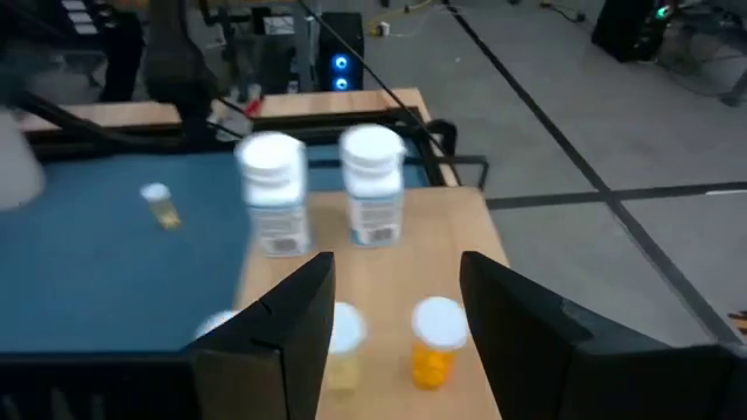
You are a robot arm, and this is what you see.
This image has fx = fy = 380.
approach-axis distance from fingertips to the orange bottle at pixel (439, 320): 6 centimeters
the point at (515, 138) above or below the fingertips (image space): above
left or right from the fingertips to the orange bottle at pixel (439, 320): right
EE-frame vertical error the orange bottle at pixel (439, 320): down 6 centimeters
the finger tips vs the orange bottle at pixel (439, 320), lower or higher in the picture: higher
